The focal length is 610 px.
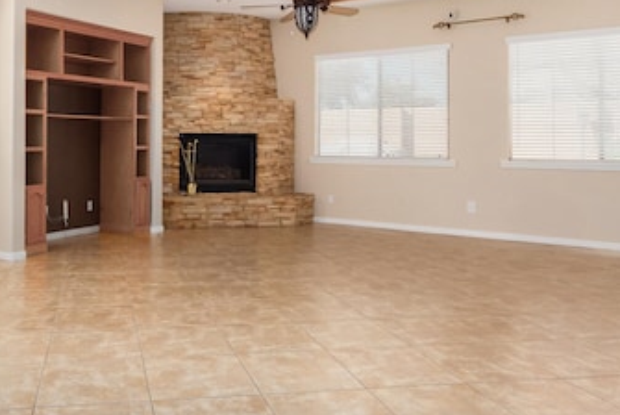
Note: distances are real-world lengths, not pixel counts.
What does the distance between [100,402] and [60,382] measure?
1.07ft

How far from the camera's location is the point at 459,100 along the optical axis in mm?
7733

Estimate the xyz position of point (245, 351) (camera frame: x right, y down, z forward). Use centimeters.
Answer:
(-37, 78, 343)

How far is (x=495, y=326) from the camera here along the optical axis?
4.12 m

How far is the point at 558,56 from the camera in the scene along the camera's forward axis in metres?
7.19

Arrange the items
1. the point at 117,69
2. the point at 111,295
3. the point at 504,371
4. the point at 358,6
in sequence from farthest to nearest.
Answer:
the point at 358,6 > the point at 117,69 > the point at 111,295 > the point at 504,371

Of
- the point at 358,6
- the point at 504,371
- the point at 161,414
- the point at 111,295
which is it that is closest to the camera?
the point at 161,414

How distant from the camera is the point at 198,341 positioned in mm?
3548

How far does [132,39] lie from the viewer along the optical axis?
22.5 ft

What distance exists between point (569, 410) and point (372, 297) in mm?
1938

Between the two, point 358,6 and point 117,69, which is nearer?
point 117,69

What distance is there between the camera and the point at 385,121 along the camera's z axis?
8.23 meters

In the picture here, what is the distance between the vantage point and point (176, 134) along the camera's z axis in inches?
316

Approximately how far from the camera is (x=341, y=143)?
8555 millimetres

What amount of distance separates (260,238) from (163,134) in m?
1.96

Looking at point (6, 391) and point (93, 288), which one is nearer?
point (6, 391)

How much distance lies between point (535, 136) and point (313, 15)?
333cm

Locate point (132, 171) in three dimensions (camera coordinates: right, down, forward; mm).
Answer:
(-2154, -433, 7178)

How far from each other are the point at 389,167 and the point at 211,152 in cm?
240

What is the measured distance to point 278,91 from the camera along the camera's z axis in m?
8.86

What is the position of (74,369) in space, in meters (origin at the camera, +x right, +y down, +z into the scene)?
(-1.18, 0.81, 3.02)

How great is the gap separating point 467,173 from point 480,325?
390cm

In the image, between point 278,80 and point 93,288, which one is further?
point 278,80
